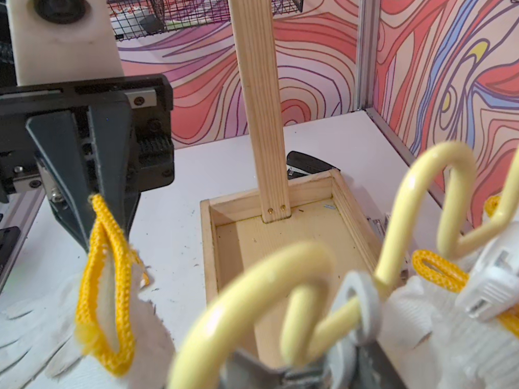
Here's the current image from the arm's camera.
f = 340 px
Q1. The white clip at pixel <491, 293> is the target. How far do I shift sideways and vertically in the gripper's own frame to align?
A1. 3.4 inches to the right and 1.1 inches down

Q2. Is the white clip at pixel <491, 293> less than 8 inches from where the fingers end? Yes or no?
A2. yes

